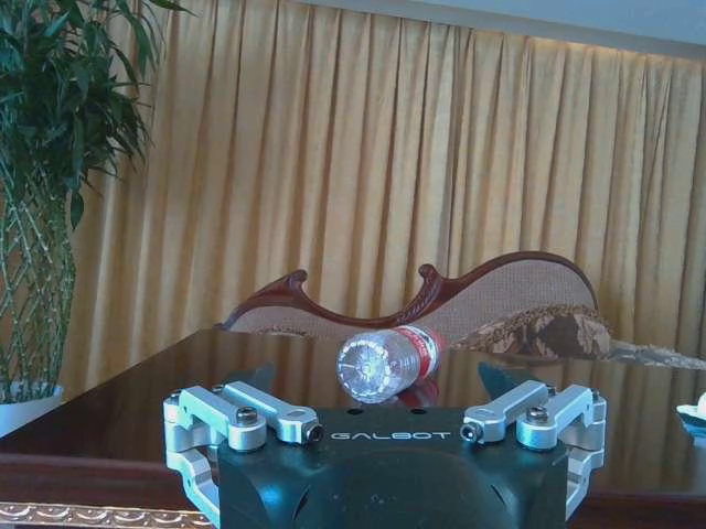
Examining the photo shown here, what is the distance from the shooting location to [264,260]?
7.815 ft

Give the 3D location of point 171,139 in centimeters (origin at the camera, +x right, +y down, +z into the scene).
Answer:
(-98.0, -70.0, 230.8)

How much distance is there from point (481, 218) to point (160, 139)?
1.83m

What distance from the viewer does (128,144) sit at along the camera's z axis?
2015 mm

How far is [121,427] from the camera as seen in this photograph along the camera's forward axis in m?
0.29

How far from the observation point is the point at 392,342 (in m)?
0.40

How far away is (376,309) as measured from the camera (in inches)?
95.37

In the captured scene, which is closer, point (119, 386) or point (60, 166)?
point (119, 386)

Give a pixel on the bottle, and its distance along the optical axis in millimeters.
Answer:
[386, 362], 378 millimeters

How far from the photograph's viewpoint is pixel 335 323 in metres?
1.85

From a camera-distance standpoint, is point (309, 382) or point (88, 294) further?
point (88, 294)

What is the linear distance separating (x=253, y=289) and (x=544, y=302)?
4.768ft

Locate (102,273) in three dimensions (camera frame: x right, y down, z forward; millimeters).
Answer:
(-1321, 20, 2253)

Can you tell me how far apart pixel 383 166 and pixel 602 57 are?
4.911 feet

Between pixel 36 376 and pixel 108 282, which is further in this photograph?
pixel 108 282

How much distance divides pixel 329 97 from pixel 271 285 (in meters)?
1.18

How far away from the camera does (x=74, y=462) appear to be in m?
0.25

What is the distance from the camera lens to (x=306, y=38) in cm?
237.0
